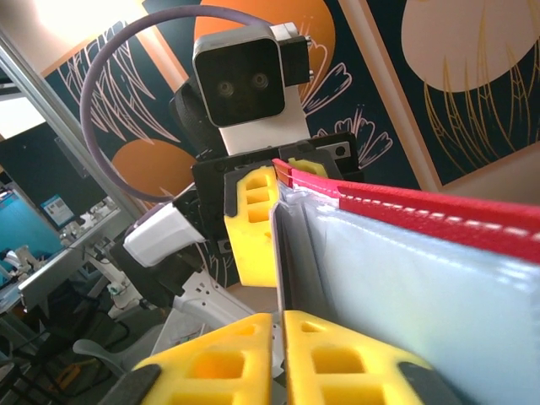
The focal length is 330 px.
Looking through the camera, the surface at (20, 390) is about 245.4 cm away.
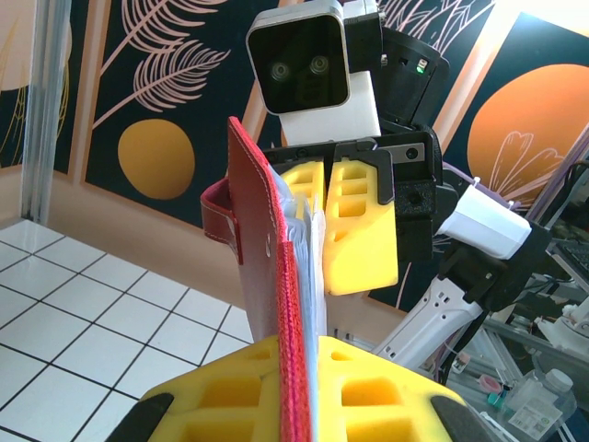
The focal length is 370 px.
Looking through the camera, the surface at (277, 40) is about 15.8 cm away.
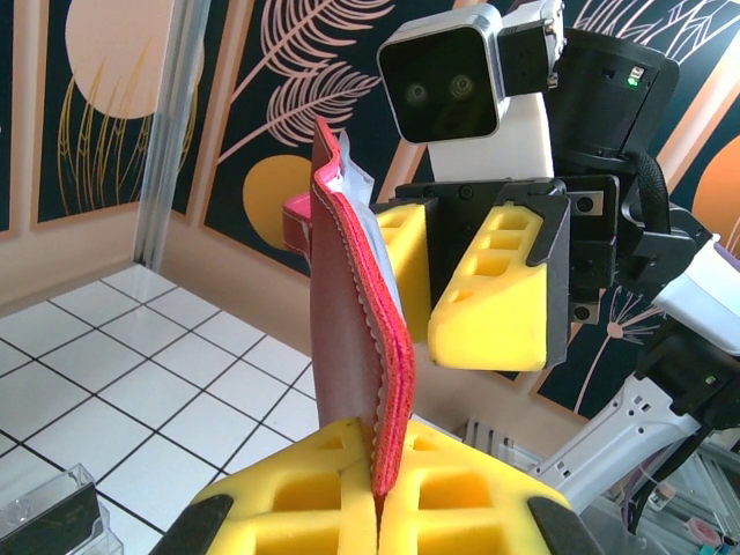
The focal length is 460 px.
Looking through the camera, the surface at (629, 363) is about 73.8 cm away.
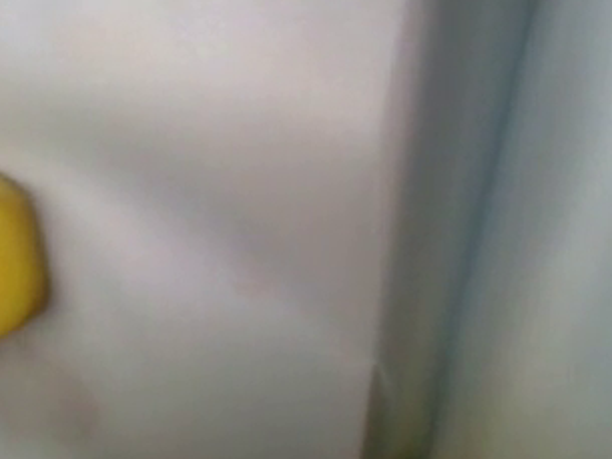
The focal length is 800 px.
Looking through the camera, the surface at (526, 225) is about 7.2 cm away.
